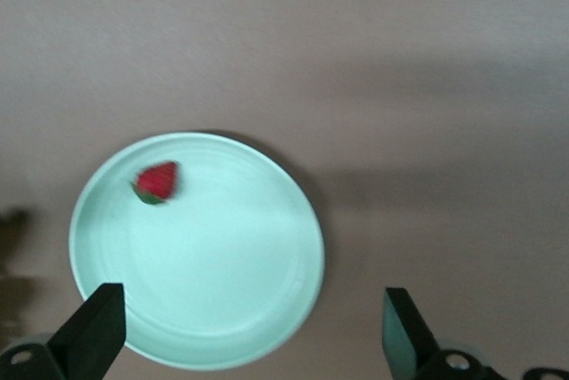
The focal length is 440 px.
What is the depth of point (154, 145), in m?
0.334
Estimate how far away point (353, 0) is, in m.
0.329
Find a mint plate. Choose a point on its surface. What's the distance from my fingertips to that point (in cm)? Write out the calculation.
Where the fingertips would meet: at (254, 311), depth ~ 16.4 cm
Mint plate: at (256, 311), depth ~ 36.9 cm
Forward = object depth - fingertip depth = 36.9 - 16.4 = 20.5 cm
Right of the fingertips ~ -1.1 cm
Down from the fingertips ~ 7.7 cm
Straight-line distance = sqrt(forward**2 + right**2 + down**2) = sqrt(20.5**2 + (-1.1)**2 + 7.7**2) = 21.9 cm
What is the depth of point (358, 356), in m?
0.386
